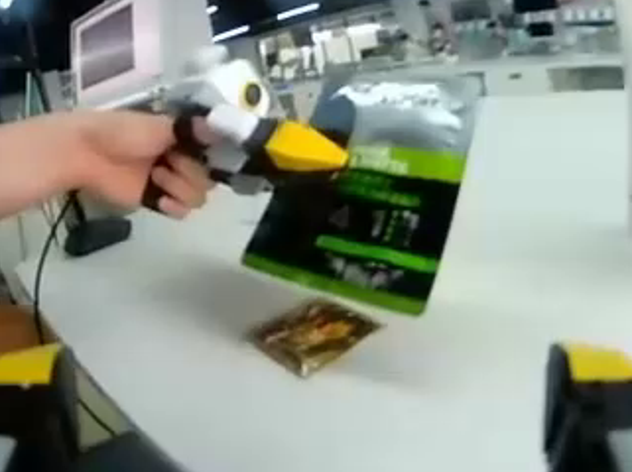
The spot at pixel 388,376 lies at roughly 20.7 cm from the camera.
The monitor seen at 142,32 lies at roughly 70.3 cm from the camera.
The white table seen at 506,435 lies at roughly 15.1 cm from the camera.
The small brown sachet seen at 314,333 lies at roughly 25.4 cm from the camera.
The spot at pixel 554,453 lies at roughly 7.3 cm from the camera.
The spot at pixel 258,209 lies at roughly 51.1 cm from the camera.
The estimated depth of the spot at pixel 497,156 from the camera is 51.6 cm.
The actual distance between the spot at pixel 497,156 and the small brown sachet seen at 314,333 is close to 39.7 cm.
